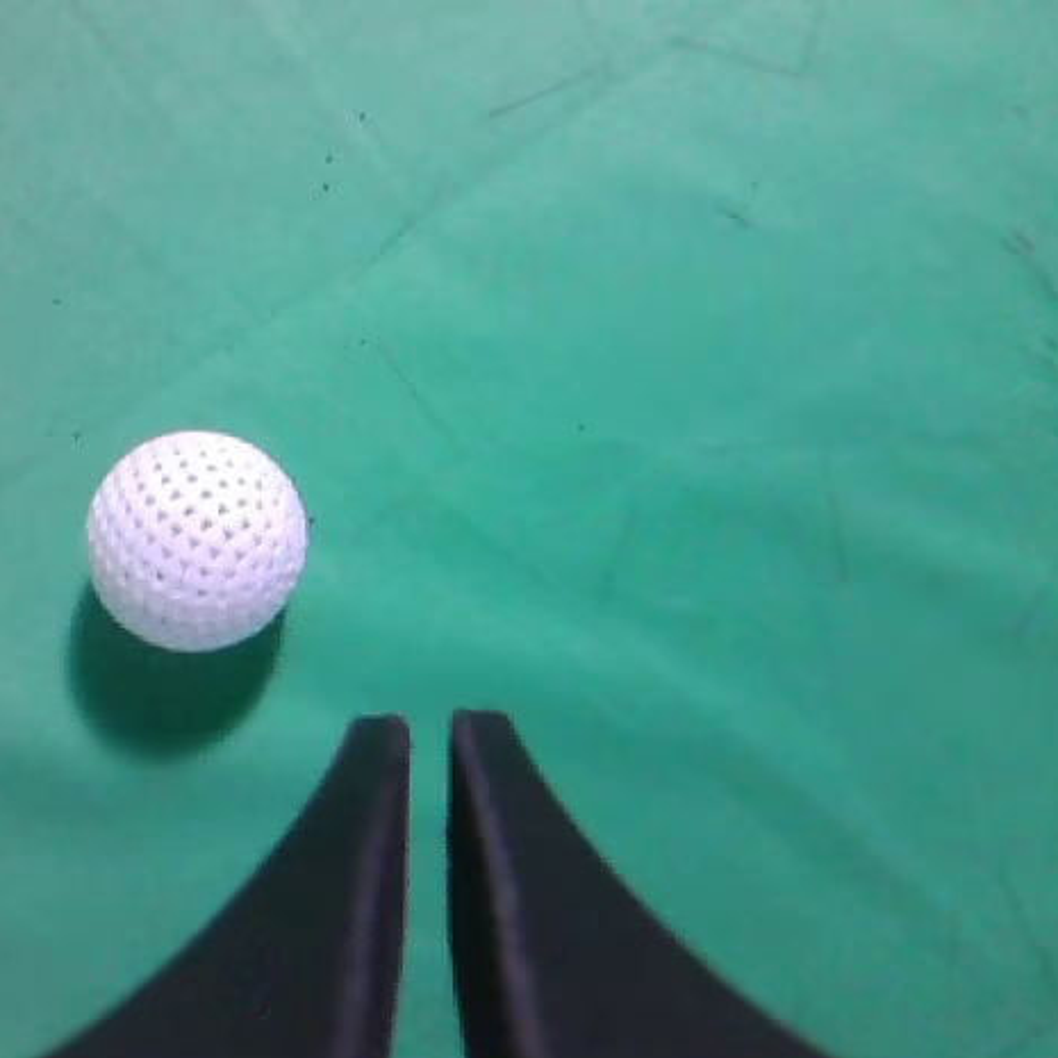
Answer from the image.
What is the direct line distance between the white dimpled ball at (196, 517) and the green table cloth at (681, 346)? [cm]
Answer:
11.4
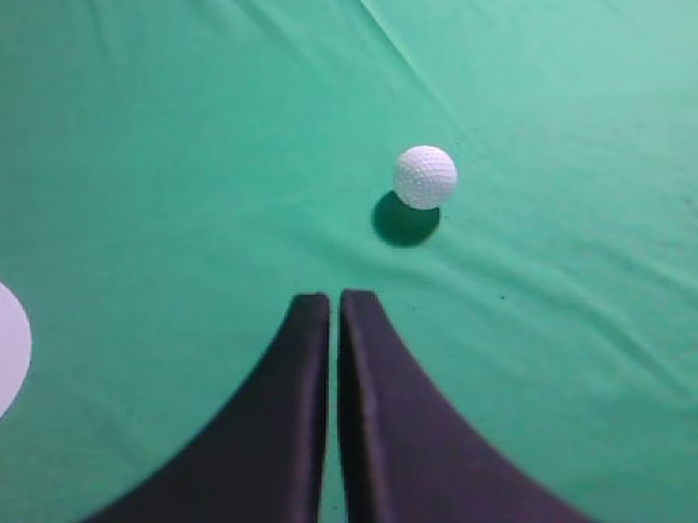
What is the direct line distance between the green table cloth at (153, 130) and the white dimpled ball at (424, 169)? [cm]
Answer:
18.8
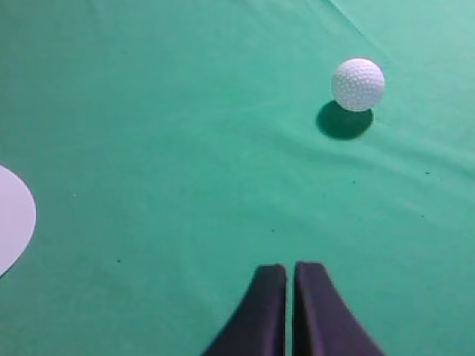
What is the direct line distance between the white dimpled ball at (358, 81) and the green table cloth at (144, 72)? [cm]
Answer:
17.7
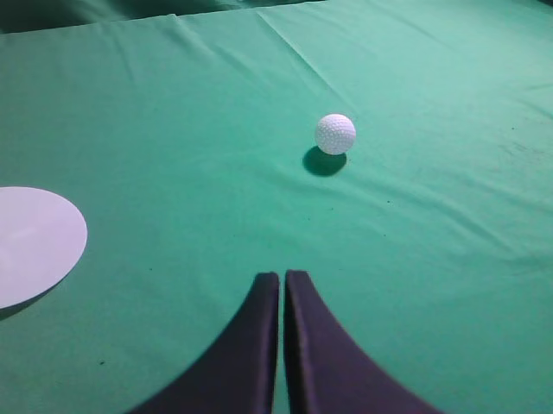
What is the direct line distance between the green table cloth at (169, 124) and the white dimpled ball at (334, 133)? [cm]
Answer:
17.7
